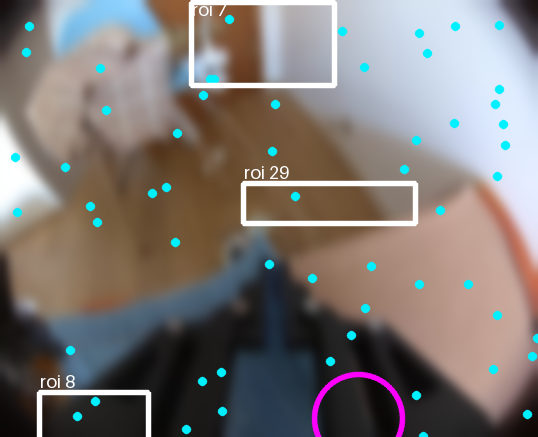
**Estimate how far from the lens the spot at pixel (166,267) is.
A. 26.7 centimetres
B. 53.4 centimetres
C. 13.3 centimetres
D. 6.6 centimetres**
B

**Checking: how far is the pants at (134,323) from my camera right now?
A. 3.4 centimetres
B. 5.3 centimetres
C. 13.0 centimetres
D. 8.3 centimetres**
C

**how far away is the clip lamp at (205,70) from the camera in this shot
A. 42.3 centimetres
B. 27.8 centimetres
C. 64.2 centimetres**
B

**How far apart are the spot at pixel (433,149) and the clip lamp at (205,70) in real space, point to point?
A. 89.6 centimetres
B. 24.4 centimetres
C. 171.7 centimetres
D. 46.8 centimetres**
D

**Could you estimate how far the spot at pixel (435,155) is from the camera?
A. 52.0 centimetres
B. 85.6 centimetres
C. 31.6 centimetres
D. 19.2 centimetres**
C

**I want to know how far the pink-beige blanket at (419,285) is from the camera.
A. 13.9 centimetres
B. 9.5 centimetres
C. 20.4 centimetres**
A

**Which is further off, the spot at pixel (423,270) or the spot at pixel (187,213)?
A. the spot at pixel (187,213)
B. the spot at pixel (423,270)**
A

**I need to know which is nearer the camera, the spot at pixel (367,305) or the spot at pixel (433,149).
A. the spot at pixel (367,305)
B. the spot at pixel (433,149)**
A

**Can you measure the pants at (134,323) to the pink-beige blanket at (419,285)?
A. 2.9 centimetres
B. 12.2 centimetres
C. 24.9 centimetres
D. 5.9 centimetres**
C

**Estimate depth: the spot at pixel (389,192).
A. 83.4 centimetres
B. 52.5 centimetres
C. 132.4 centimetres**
B

